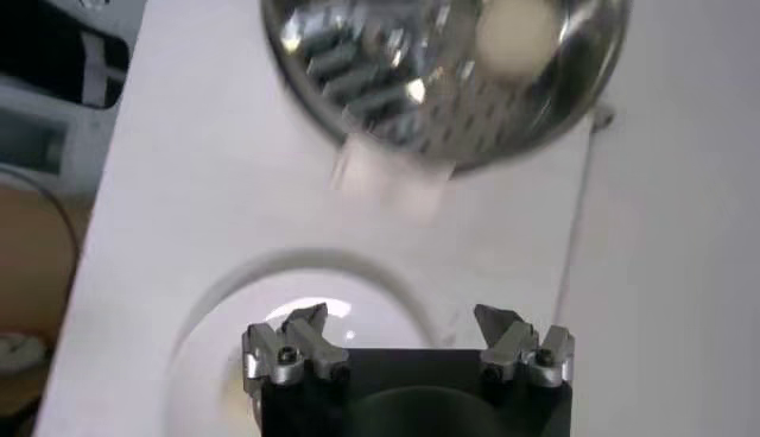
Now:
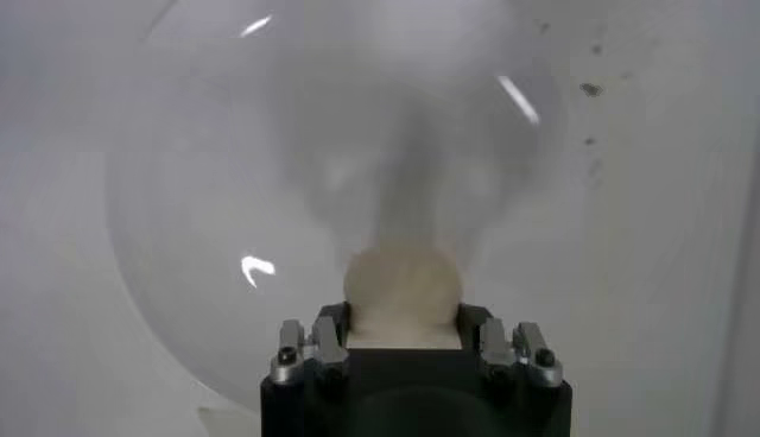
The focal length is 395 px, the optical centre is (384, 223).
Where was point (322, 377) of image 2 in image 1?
on the gripper
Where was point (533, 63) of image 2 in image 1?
[421, 322]
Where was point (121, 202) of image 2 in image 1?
[173, 393]
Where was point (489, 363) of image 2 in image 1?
on the gripper
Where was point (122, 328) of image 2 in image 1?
out of view
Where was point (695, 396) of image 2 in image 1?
out of view
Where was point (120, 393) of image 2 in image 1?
out of view
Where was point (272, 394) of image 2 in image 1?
on the gripper
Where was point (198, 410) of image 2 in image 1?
out of view
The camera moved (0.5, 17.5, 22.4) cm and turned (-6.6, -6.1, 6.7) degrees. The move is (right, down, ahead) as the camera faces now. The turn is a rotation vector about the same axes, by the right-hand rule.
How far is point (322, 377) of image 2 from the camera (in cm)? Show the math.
In image 1: it moves with the camera, so can't triangulate
Depth by eye: about 14.5 cm
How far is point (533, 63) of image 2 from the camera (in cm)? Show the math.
In image 1: (421, 322)
Lens distortion: small
Corrected for the turn = (421, 322) rotated by (6.6, 6.1, -6.7) degrees = (471, 269)
Parallax in y = 269 - 63 = 206 px
Pixels from centre = 269 - 223 = 46 px
Depth = (focal length * move down - pixels from centre * move ahead) / parallax = (395 * 17.5 - 46 * 22.4) / 206 = (6912.5 - 1030.4) / 206 = 5882.1 / 206 = 28.6 cm
